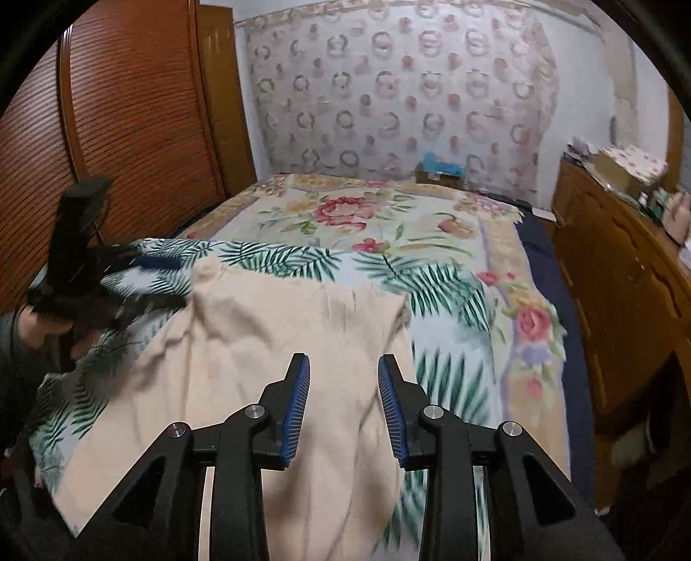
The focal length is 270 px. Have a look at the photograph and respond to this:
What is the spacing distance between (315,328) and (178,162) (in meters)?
1.156

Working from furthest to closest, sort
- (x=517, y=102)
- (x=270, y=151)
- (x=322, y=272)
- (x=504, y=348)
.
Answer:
1. (x=270, y=151)
2. (x=517, y=102)
3. (x=504, y=348)
4. (x=322, y=272)

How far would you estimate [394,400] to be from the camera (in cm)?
8.9

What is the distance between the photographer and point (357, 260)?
11.95 inches

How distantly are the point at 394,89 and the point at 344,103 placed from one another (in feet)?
1.172

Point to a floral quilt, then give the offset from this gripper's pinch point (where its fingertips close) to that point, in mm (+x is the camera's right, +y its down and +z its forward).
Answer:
(367, 220), offset (80, -303, 813)

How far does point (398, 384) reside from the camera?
9.6 cm

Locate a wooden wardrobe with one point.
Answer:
(130, 130)

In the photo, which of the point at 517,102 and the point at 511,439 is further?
the point at 517,102

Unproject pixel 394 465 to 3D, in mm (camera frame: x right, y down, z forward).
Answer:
(29, 100, 133)

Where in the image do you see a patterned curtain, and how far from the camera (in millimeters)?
[389,86], 1334 millimeters

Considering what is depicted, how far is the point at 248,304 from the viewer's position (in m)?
0.210

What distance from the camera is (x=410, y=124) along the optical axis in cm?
146.7

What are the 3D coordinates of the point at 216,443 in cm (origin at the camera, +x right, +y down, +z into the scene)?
(-3.6, 4.2, 6.2)

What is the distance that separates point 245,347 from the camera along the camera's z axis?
0.620ft

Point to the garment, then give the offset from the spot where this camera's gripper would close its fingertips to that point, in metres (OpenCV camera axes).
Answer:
(268,345), offset (-0.056, 0.000, 0.056)

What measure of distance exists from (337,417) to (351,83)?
1.918 m

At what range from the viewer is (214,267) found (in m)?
0.242

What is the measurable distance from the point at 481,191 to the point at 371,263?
63.15 inches

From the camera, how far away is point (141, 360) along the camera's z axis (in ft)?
0.693

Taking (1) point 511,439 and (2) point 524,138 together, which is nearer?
(1) point 511,439
